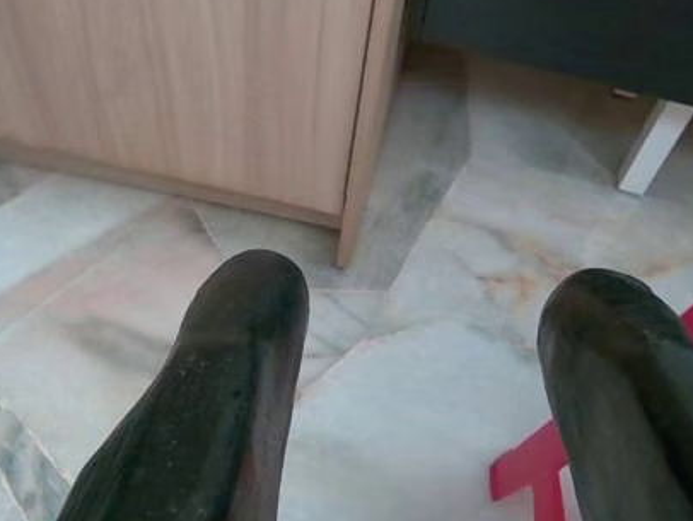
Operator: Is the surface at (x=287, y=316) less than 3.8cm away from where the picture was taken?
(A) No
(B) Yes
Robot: A
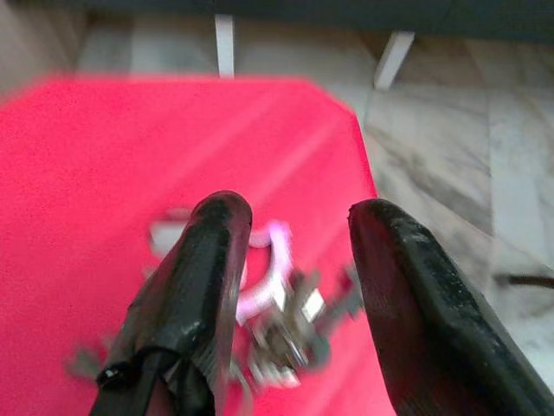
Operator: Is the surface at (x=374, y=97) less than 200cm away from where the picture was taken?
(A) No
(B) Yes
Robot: B
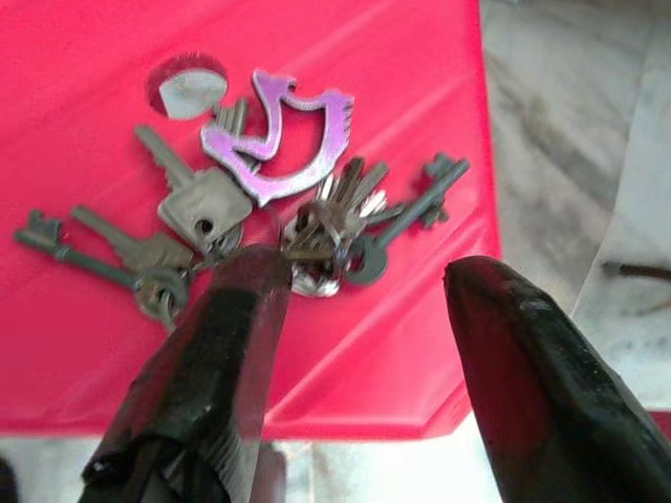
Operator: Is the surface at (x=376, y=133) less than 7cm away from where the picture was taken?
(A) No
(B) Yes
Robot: A
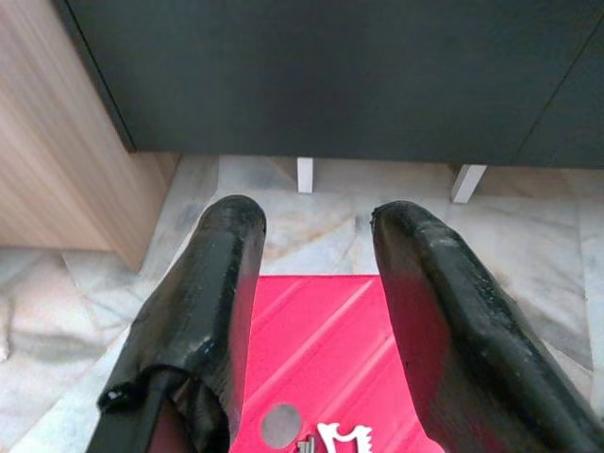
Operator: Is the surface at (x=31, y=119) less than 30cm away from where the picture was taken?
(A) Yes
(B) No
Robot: B
